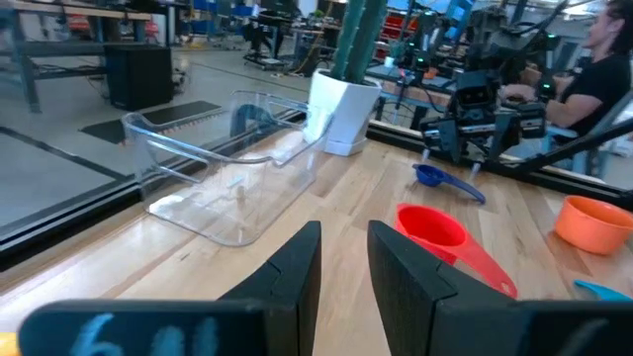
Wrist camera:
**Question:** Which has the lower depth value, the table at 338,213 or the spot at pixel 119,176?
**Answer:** the table at 338,213

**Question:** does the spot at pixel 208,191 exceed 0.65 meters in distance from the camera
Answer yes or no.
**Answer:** no

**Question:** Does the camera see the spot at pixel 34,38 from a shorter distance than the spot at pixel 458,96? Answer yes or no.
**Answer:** no

